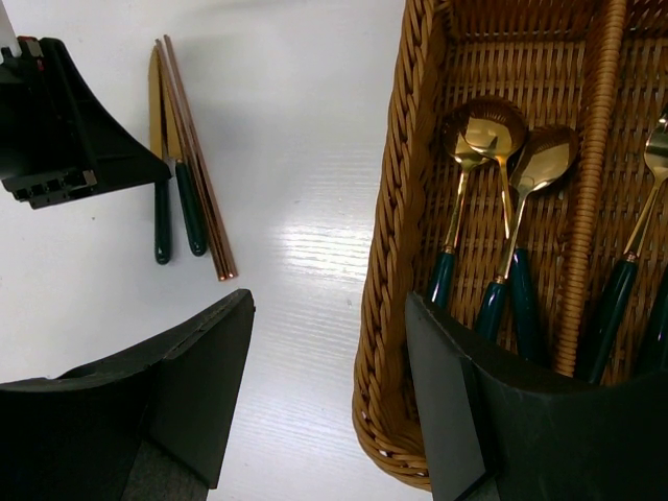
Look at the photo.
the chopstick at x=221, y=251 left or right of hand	left
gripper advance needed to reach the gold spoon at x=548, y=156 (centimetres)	12
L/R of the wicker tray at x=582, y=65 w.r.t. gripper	right
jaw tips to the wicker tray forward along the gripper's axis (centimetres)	17
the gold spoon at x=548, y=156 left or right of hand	right
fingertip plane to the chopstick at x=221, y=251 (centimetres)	13
